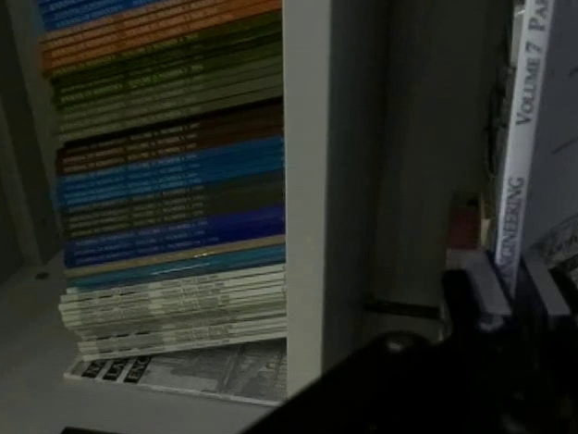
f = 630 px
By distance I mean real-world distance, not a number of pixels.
straight-line distance the point at <11, 343> to the point at <70, 132> = 26.7cm.
direct distance the point at <250, 360>–the point at <141, 232> = 17.9cm.
the point at <11, 343> distance from lens = 68.5cm.
the point at <141, 232> depth estimate = 54.9cm.
the point at <31, 345> distance from viewpoint = 68.1cm.
depth of the point at <250, 360> = 64.0cm.
